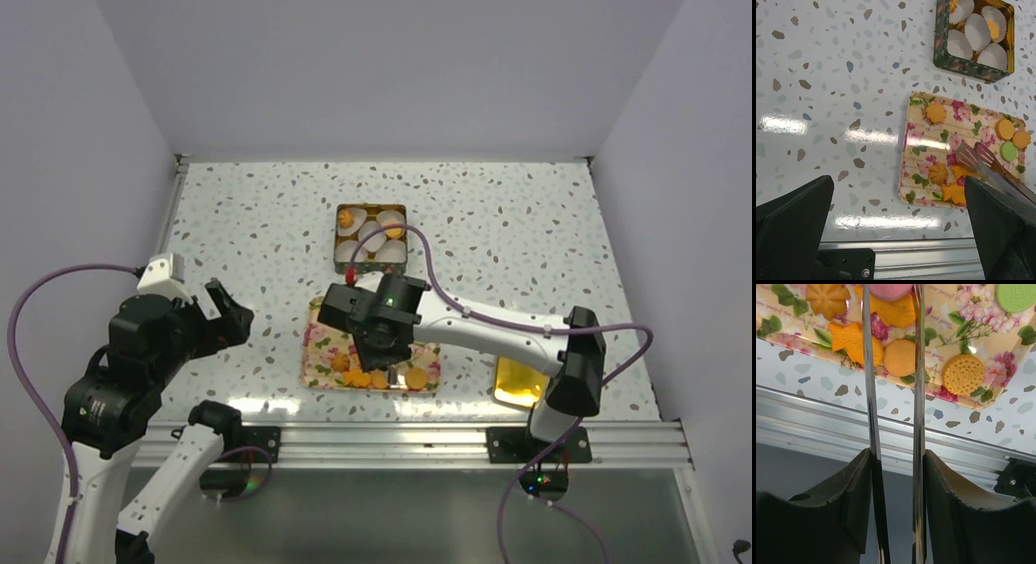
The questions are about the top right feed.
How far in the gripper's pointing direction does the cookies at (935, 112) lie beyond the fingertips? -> Roughly 0.26 meters ahead of the tips.
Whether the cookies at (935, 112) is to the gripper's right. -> Yes
